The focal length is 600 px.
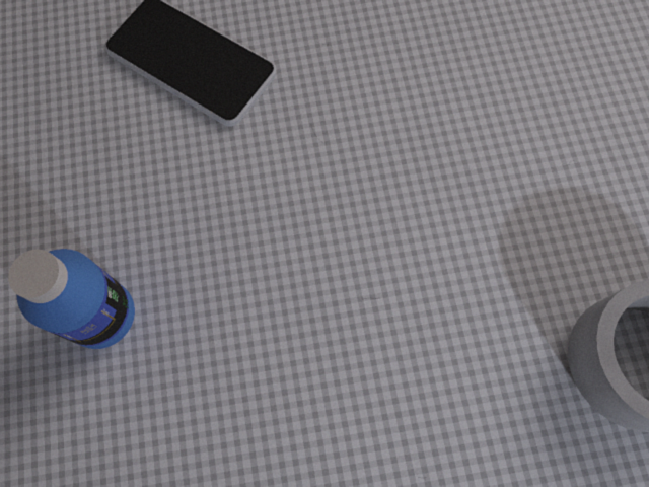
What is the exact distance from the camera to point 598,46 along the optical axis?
529mm

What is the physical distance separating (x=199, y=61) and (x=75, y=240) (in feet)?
0.61

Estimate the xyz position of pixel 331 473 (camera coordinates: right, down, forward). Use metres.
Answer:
(0.004, 0.159, 0.414)

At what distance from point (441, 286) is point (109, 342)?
0.25 meters

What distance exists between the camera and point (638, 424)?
40.4 cm

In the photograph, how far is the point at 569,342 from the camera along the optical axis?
1.457 ft

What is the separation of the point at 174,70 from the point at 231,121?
0.236ft

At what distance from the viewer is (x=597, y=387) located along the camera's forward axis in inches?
16.01

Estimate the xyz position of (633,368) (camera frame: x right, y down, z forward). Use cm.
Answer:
(22.0, 8.9, 44.0)

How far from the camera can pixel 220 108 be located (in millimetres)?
498

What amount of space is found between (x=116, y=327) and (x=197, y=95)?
8.14 inches

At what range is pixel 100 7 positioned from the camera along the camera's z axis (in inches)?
21.34

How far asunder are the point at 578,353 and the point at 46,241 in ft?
1.34

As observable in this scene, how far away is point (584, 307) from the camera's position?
1.489 feet

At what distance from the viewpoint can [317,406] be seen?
0.43 m

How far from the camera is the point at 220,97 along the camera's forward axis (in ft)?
1.65

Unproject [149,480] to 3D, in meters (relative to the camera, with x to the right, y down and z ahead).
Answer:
(-0.122, 0.165, 0.411)
